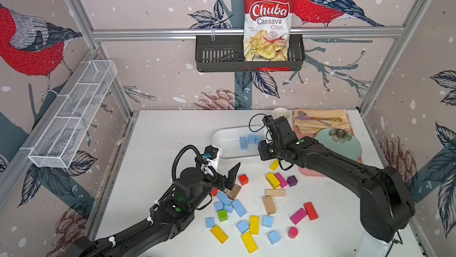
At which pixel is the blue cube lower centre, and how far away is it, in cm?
(242, 226), 85.5 cm
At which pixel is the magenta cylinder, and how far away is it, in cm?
(293, 231), 83.4 cm
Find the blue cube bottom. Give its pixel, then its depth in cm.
(274, 237), 83.2 cm
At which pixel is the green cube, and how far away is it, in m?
(222, 214), 0.881 m
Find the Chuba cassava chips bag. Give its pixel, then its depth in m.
(267, 13), 0.838 m
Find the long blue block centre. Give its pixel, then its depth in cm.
(239, 208), 90.5 cm
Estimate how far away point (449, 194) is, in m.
0.788
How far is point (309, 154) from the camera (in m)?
0.630
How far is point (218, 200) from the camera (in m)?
0.927
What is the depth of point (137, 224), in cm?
53.7
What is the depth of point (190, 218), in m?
0.630
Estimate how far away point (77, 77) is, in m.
0.839
